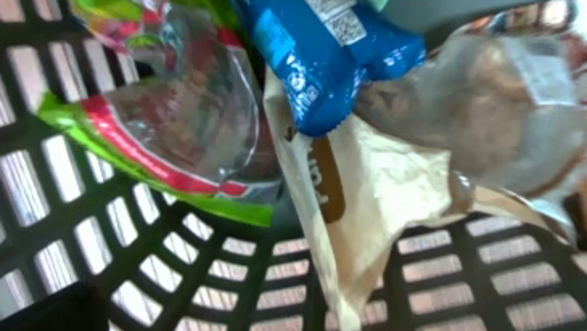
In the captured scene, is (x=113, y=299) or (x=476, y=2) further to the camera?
(x=476, y=2)

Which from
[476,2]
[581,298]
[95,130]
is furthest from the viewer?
[476,2]

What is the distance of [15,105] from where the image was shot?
198mm

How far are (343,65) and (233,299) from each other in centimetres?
12.3

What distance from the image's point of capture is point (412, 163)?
0.220 meters

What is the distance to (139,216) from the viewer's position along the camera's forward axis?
0.253 meters

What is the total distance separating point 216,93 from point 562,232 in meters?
0.165

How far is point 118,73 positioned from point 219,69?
0.052 meters

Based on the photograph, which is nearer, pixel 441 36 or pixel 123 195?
pixel 123 195

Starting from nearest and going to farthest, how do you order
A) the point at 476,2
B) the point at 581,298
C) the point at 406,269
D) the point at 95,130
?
the point at 581,298
the point at 95,130
the point at 406,269
the point at 476,2

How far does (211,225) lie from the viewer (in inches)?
11.63

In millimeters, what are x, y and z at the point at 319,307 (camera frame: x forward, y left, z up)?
(235, -12, -62)

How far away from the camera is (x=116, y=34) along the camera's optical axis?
0.235m

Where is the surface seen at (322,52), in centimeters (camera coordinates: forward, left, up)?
(20.1, -1.2, 4.4)

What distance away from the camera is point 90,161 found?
0.755 ft

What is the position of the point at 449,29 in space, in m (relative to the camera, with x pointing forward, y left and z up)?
(0.275, -0.086, 0.075)

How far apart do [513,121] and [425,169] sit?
0.213ft

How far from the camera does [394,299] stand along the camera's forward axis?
0.731 ft

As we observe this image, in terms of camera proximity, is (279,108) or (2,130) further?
(279,108)

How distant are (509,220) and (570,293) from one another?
56 mm

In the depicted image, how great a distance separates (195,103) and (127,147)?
0.111ft

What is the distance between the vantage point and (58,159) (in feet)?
0.702

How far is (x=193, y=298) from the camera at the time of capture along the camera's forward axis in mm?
248
